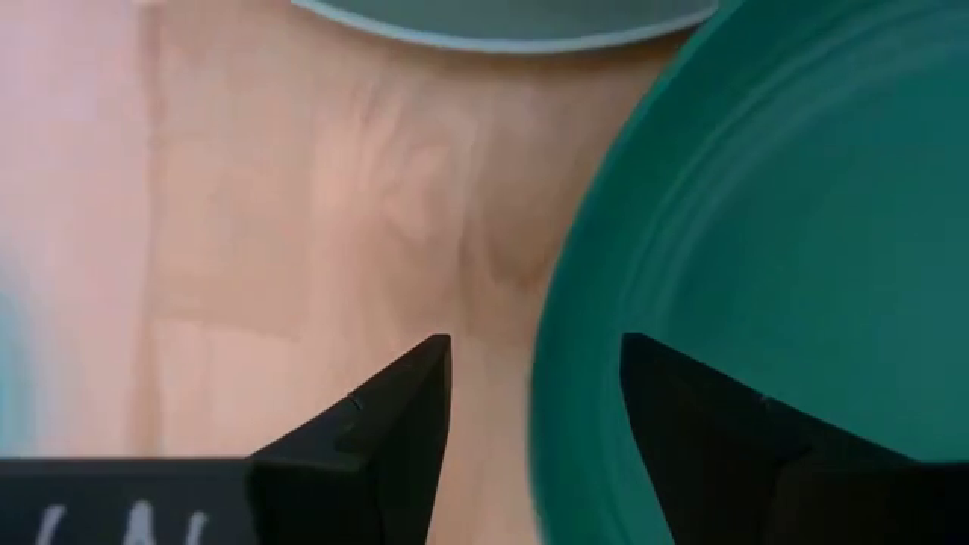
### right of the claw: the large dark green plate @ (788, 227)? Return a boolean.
true

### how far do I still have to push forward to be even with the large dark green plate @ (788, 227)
3.2 cm in the pointing direction.

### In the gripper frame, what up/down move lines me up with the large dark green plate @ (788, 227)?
You'd move 2.3 cm up.

